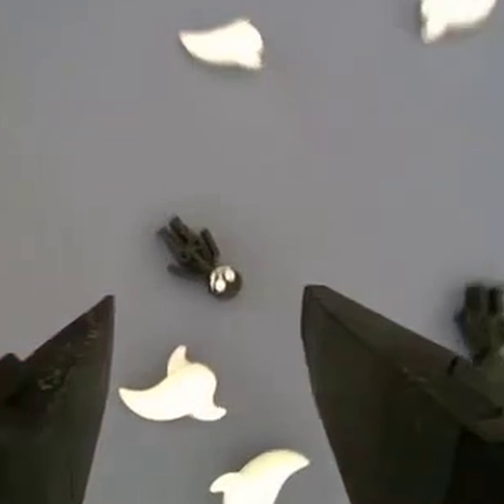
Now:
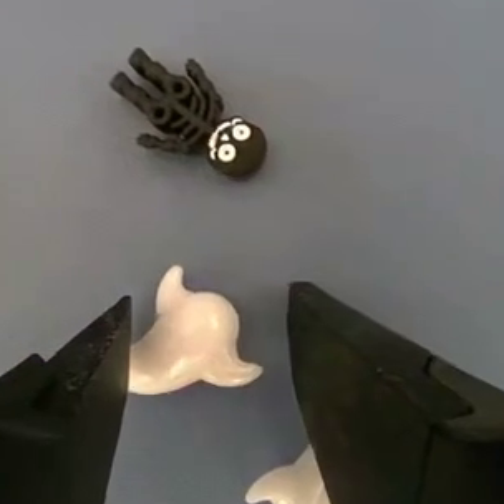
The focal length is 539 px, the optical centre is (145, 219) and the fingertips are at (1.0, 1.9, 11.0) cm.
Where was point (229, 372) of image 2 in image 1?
[206, 412]
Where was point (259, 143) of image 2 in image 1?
[238, 282]
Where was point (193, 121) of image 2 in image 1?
[203, 264]
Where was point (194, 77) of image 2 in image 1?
[206, 239]
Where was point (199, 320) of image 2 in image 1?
[192, 380]
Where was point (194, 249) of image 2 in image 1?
[193, 337]
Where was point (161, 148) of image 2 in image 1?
[181, 276]
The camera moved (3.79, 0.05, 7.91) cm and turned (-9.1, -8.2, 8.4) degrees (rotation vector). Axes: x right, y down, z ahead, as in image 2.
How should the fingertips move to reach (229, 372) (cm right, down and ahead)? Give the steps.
Match in image 1: (206, 412)
Lens distortion: small
Corrected for the turn = (206, 412) rotated by (9.1, 8.2, -8.4) degrees = (303, 308)
Shift in x = 303 - 229 = 74 px
Pixels from centre = 303 - 145 = 158 px
Depth = (focal length * move right - pixels from centre * move ahead) / shift = (539 * 3.79 - 158 * 7.91) / 74 = (2042.81 - 1249.78) / 74 = 793.03 / 74 = 10.7 cm
Right of the camera = (x - centre x) * depth / focal length = (229 - 145) * 10.7 / 539 = 1.7 cm
Down from the camera = (y - centre y) * depth / focal length = (372 - 219) * 10.7 / 539 = 3.0 cm
Offset = (right, down, depth) - fingertips = (1.7, 3.0, 10.7) - (1.0, 1.9, 11.0) = (0.7, 1.1, -0.3) cm
Would the fingertips close on that exact spot? yes
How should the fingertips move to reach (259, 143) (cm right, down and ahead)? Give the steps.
Match in image 1: (238, 282)
Lens distortion: small
Corrected for the turn = (238, 282) rotated by (9.1, 8.2, -8.4) degrees = (322, 176)
Shift in x = 322 - 259 = 63 px
Pixels from centre = 322 - 145 = 177 px
Depth = (focal length * move right - pixels from centre * move ahead) / shift = (539 * 3.79 - 177 * 7.91) / 63 = (2042.81 - 1400.07) / 63 = 642.74 / 63 = 10.2 cm
Right of the camera = (x - centre x) * depth / focal length = (259 - 145) * 10.2 / 539 = 2.2 cm
Down from the camera = (y - centre y) * depth / focal length = (143 - 219) * 10.2 / 539 = -1.4 cm
Offset = (right, down, depth) - fingertips = (2.2, -1.4, 10.2) - (1.0, 1.9, 11.0) = (1.2, -3.3, -0.8) cm
Would the fingertips close on that exact spot? no
